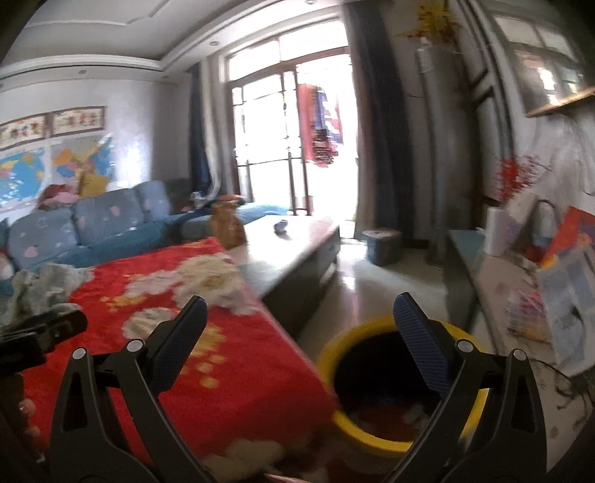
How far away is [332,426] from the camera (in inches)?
7.23

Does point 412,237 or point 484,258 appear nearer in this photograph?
point 484,258

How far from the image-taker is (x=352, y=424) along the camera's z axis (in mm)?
187

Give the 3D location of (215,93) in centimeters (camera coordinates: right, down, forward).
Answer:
(-110.0, -191.2, 249.3)

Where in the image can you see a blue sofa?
(89, 226)

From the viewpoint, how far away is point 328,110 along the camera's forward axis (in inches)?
100.09

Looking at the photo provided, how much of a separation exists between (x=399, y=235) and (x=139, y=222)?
2.810 metres

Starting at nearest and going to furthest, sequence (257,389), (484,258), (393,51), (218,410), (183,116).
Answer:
(218,410) → (257,389) → (484,258) → (393,51) → (183,116)

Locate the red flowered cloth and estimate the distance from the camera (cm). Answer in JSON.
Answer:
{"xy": [230, 390], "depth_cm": 19.1}

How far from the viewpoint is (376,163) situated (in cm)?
180.9

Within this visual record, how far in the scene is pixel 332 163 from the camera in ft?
9.472

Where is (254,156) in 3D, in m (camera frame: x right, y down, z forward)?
(-0.546, -1.009, 2.747)

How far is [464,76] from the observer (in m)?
1.101

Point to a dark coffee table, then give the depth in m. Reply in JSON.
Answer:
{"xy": [298, 256], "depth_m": 0.993}

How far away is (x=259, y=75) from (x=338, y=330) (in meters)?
2.864

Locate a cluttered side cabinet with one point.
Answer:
[520,296]

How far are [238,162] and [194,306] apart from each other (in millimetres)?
2981

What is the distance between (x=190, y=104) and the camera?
2.491m

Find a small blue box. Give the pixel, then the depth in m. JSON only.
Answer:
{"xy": [382, 244], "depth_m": 1.679}

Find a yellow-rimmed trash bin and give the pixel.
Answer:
(347,419)

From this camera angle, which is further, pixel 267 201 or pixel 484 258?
pixel 267 201

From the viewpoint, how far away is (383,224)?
1.936 meters

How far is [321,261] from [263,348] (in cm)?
100.0
